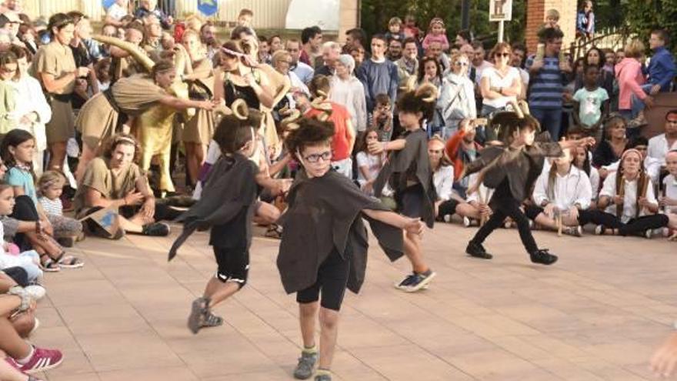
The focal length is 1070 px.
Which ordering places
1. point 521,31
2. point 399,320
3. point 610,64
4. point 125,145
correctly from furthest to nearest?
point 521,31 > point 610,64 > point 125,145 > point 399,320

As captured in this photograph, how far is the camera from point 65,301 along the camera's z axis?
7.64m

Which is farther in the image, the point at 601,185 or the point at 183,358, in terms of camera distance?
the point at 601,185

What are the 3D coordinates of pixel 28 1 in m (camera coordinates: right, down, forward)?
(-5.99, -3.66, 20.66)

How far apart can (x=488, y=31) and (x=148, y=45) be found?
621 inches

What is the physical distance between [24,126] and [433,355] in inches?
212

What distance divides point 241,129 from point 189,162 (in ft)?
16.9

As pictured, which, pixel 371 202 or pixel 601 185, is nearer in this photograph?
pixel 371 202

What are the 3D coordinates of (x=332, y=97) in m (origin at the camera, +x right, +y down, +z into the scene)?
(-0.07, -1.07, 12.23)

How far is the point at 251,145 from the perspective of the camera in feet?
23.1

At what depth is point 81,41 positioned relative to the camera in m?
12.2

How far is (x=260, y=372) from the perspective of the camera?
6160mm

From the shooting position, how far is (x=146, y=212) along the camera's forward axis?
33.2ft

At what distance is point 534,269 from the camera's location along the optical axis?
923 centimetres

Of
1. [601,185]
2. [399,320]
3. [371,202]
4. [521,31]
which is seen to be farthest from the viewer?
[521,31]

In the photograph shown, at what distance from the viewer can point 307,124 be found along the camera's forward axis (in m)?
6.09

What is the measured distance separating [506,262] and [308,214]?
3875 mm

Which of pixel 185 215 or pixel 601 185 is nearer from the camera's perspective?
pixel 185 215

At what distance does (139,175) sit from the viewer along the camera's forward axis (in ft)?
33.3

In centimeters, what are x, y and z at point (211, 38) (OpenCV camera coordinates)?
(-164, -198, 1387)

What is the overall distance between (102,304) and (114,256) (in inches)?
65.2

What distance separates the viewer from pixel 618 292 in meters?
8.55

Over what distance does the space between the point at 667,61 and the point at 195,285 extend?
304 inches
